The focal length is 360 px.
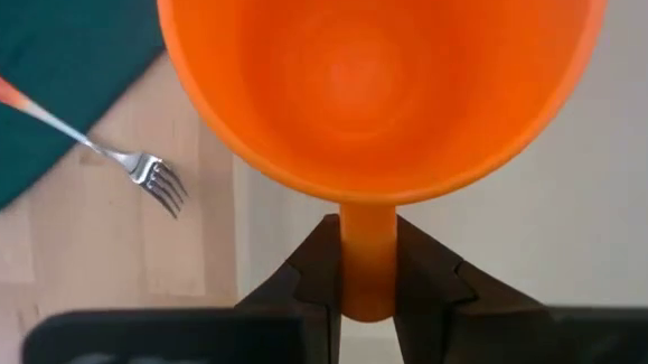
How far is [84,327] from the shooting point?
3.4 cm

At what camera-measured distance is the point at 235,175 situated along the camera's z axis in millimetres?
243

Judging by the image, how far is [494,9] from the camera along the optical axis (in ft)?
0.304

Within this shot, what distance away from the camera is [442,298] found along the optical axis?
6.3cm

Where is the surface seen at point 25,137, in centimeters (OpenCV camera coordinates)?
(-21.2, -3.2, 25.5)

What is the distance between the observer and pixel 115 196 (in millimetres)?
252

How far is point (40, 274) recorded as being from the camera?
0.264m

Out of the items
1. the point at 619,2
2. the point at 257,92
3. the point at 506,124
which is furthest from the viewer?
the point at 619,2

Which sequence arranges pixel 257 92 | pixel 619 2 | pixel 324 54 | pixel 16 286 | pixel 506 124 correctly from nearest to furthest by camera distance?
1. pixel 506 124
2. pixel 257 92
3. pixel 324 54
4. pixel 619 2
5. pixel 16 286

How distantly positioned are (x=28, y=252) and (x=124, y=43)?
168 mm

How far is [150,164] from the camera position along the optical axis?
0.246 meters

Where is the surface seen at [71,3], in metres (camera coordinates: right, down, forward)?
(-0.172, -0.121, 0.241)

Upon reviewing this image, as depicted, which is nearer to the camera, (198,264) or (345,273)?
(345,273)

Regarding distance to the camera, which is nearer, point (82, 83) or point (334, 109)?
point (334, 109)

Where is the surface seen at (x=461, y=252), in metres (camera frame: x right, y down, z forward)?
(0.087, 0.044, 0.231)

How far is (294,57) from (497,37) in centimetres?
5.9

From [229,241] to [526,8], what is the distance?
0.212 metres

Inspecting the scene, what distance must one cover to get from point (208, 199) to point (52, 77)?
0.459 feet

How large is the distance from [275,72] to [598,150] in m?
0.211

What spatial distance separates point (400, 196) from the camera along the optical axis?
0.066 metres

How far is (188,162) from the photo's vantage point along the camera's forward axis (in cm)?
24.5

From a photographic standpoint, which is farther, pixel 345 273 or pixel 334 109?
pixel 334 109

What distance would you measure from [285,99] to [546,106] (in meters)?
0.073
